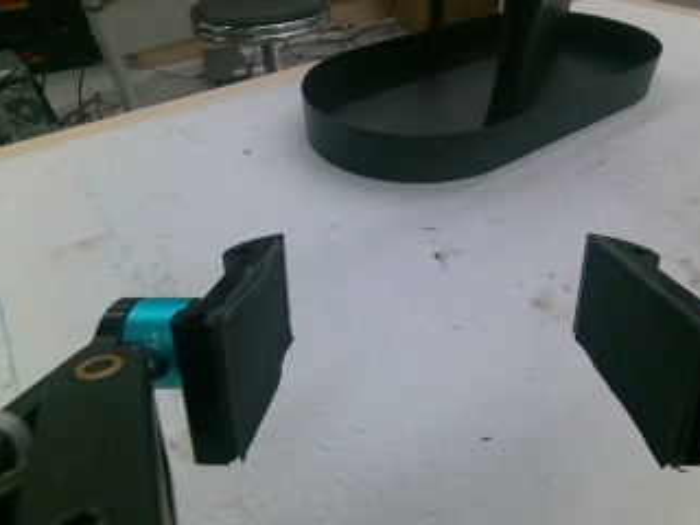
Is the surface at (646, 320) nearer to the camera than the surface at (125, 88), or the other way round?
The surface at (646, 320)
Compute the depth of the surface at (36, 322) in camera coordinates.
Approx. 21.2 cm
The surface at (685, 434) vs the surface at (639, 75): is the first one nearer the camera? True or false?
True
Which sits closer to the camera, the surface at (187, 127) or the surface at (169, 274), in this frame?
The surface at (169, 274)
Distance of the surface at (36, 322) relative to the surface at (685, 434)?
Approx. 23.3 cm
